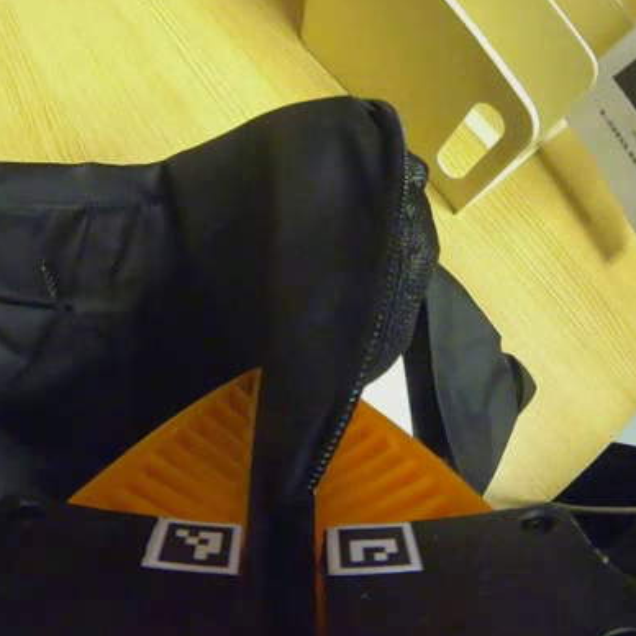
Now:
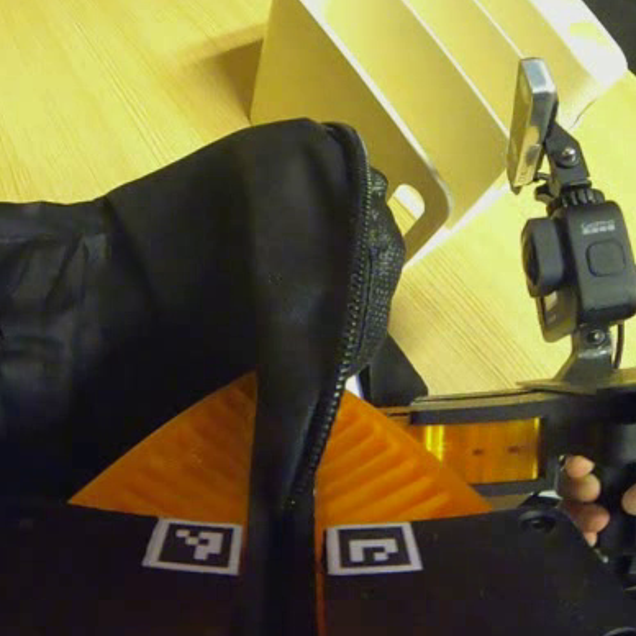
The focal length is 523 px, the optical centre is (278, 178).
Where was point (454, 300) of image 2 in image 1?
[529, 236]
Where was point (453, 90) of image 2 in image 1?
out of view
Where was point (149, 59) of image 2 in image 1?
out of view
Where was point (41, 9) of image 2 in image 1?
out of view
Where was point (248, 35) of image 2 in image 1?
out of view
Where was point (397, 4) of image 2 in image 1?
out of view
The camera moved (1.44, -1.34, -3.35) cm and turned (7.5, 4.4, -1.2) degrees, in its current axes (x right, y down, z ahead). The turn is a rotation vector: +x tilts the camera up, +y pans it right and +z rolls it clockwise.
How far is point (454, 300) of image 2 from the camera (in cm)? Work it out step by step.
Same point in image 1: (529, 236)
Lens distortion: too large to triangulate
Depth ≈ 42.0 cm
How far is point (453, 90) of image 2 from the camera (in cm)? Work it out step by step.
Same point in image 1: out of view, so can't triangulate
Depth ≈ 36.6 cm
